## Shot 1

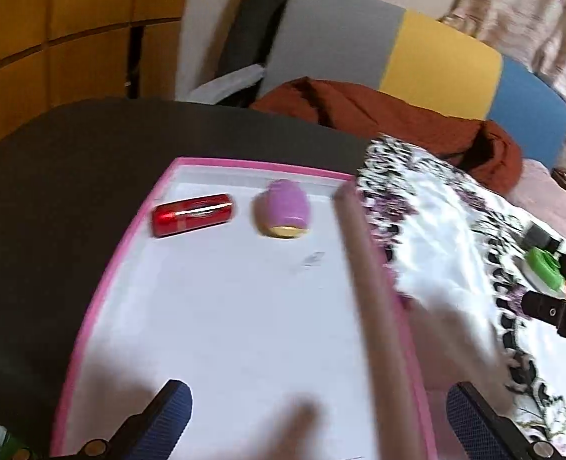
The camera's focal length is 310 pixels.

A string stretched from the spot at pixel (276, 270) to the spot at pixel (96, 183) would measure twenty-four centimetres.
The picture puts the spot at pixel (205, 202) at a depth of twenty-five centimetres.
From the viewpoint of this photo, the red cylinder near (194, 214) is twenty-five centimetres away.
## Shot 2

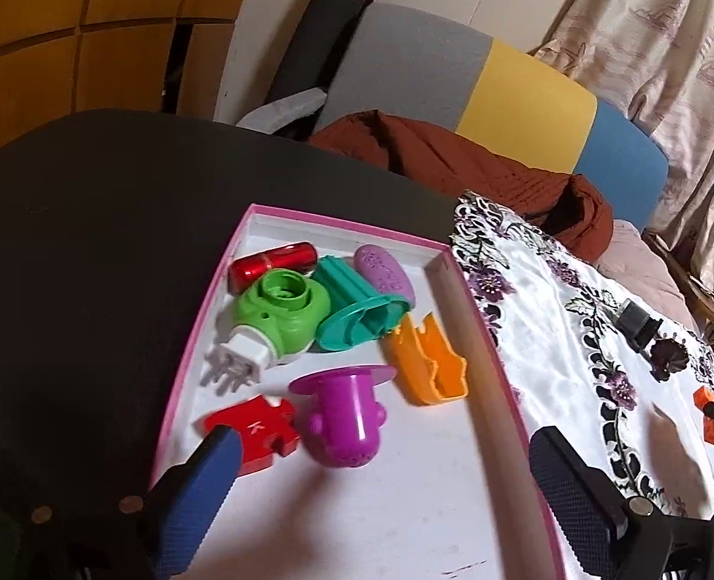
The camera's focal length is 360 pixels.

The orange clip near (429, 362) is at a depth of twenty-one centimetres.
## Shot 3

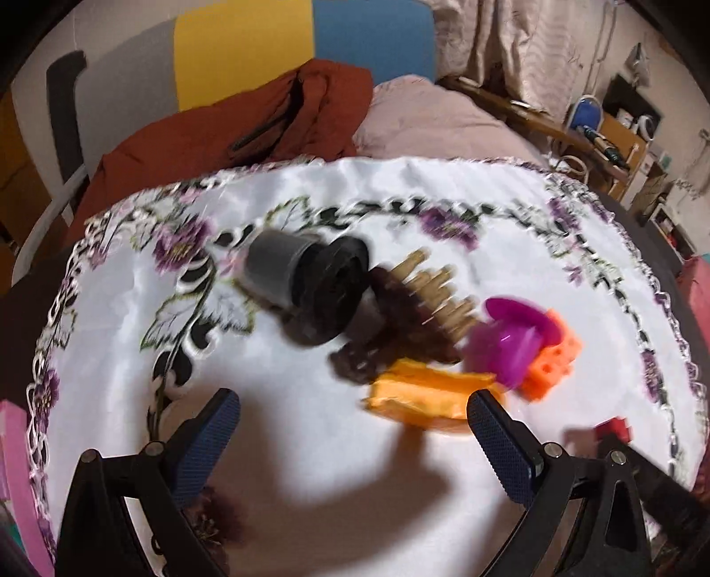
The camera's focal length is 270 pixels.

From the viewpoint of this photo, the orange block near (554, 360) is thirteen centimetres away.
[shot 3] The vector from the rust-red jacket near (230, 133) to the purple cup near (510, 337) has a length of fifty-two centimetres.
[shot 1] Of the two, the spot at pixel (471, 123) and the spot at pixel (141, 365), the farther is the spot at pixel (471, 123).
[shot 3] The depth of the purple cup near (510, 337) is thirteen centimetres.
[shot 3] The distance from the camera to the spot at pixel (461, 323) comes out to twelve centimetres.
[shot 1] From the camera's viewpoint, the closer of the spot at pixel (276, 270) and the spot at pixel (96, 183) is the spot at pixel (276, 270).
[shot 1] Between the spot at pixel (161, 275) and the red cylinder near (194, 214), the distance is six centimetres.
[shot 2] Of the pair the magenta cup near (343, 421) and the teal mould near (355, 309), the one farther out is the teal mould.
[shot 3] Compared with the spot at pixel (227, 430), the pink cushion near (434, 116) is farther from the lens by thirty centimetres.
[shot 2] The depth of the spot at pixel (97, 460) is thirteen centimetres.
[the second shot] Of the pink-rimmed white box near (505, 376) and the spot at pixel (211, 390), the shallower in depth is the spot at pixel (211, 390).
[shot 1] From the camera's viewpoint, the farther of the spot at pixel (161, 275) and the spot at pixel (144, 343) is the spot at pixel (161, 275).
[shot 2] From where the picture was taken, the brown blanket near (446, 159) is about seventy-five centimetres away.
